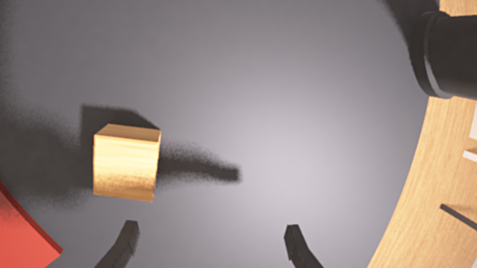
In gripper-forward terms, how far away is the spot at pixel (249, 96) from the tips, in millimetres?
Around 65 millimetres to go.
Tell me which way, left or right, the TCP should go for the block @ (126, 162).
Confirmed: left.
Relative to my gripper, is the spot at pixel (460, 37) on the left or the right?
Should be right.
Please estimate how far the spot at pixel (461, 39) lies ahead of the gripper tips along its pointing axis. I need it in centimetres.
5.2 centimetres ahead.
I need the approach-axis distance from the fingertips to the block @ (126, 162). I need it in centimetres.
1.0 centimetres forward.
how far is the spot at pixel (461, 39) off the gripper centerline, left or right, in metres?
Roughly 0.199 metres to the right.
